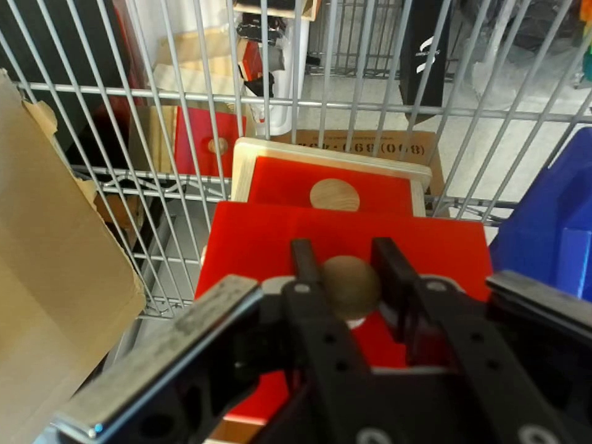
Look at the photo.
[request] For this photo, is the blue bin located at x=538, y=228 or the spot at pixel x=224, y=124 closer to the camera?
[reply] The blue bin located at x=538, y=228.
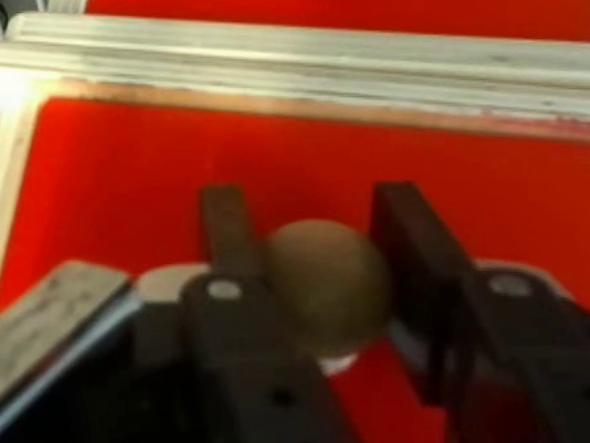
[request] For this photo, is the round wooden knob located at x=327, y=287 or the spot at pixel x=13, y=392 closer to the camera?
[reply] The spot at pixel x=13, y=392.
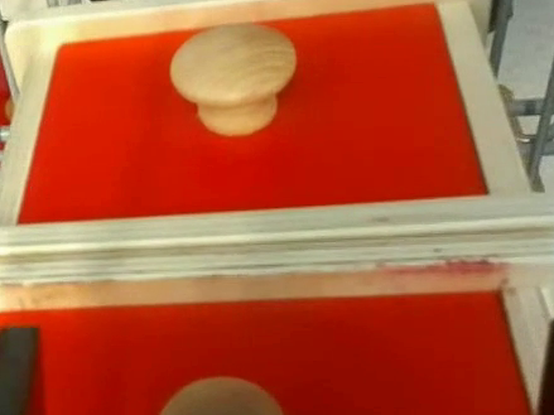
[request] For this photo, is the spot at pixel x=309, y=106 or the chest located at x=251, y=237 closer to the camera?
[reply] The chest located at x=251, y=237.
